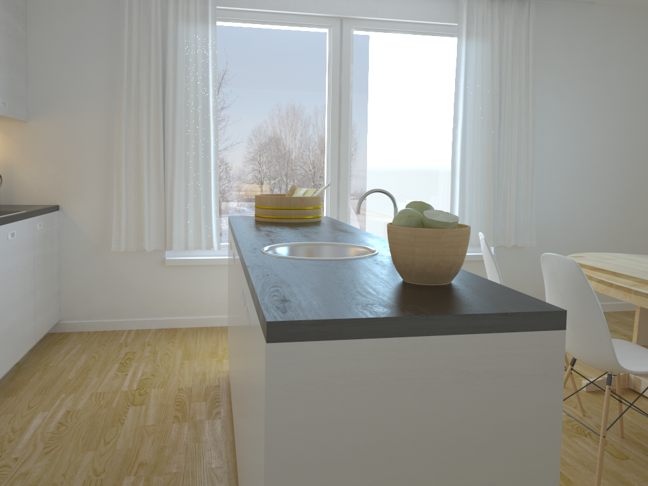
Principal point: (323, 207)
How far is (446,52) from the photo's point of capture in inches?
186

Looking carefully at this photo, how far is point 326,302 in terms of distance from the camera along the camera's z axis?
1153 mm

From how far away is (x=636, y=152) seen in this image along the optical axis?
5.04 meters

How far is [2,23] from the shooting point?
11.7 feet

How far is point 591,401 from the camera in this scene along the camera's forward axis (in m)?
3.04

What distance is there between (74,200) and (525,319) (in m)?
3.78

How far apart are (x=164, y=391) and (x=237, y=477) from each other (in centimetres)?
101

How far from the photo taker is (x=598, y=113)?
494 centimetres

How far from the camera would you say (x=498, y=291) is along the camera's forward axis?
1.29 meters

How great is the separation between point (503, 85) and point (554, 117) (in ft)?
1.93

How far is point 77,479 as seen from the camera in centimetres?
220

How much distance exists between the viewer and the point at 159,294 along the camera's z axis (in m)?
4.30

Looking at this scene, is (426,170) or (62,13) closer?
(62,13)

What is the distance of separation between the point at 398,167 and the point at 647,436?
2.66 meters

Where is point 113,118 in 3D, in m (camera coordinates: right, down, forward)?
(-1.56, -0.66, 4.15)

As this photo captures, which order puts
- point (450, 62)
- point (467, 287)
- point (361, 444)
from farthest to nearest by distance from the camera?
1. point (450, 62)
2. point (467, 287)
3. point (361, 444)

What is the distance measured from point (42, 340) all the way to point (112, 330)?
0.48m

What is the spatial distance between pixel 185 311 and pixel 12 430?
1800 mm

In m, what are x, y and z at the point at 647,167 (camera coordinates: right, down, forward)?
(2.93, -0.36, 5.07)

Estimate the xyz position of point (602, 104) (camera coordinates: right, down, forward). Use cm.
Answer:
(246, -91, 494)

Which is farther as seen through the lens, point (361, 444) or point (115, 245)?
point (115, 245)

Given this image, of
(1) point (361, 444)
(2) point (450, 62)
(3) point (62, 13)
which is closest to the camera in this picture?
(1) point (361, 444)

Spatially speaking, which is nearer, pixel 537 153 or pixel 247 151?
pixel 247 151
